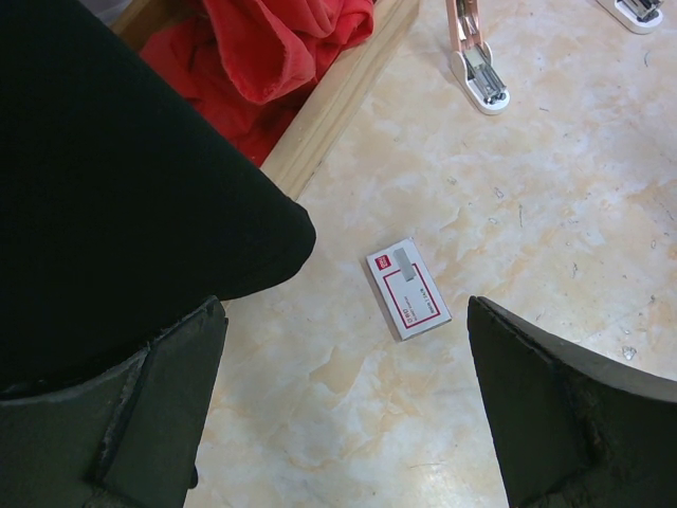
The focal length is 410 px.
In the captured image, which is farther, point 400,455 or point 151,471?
point 400,455

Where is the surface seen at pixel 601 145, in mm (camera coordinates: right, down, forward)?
(210, -89, 334)

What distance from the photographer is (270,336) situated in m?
0.315

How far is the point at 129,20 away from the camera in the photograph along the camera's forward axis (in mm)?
378

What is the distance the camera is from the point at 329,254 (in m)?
0.332

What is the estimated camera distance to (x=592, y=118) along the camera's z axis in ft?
1.128

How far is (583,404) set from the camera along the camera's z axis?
7.5 centimetres

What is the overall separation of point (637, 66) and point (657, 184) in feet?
0.382

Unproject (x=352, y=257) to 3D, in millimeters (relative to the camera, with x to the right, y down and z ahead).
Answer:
(7, 2, 328)

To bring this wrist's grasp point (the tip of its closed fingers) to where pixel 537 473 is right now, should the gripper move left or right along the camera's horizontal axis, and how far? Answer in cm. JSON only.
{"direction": "right", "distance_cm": 4.3}

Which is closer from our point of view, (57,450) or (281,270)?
(57,450)

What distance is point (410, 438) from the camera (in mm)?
279

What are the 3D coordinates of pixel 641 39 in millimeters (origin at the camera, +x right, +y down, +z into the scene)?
(265, -191, 364)

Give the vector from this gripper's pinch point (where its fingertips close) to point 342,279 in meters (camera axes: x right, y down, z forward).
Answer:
(-0.002, 0.001, 0.174)

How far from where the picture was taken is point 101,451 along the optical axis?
0.247 feet

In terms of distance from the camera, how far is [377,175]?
35.1 cm

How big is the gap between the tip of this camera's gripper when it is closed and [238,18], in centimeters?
15.3

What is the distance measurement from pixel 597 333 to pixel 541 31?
28.0 centimetres

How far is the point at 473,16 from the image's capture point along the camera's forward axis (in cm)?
34.2

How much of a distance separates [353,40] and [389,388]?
0.267m

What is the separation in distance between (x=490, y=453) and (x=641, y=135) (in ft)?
0.910

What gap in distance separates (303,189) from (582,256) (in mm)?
225

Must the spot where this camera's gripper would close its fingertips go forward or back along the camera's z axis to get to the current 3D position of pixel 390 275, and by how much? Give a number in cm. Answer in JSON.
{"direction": "forward", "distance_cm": 15.8}

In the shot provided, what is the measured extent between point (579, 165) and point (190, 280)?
0.311 meters

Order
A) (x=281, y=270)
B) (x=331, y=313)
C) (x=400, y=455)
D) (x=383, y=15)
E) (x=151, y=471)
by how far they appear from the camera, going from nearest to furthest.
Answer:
(x=151, y=471) < (x=281, y=270) < (x=400, y=455) < (x=331, y=313) < (x=383, y=15)

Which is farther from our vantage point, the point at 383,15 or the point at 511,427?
the point at 383,15

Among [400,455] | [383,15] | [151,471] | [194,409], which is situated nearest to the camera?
[151,471]
